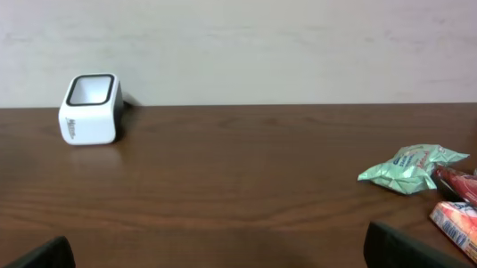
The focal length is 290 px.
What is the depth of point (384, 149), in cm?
45.8
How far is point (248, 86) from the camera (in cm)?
57.4
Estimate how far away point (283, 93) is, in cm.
58.3
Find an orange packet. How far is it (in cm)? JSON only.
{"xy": [465, 225], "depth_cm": 28.5}
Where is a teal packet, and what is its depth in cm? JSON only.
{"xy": [404, 173], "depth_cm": 34.5}
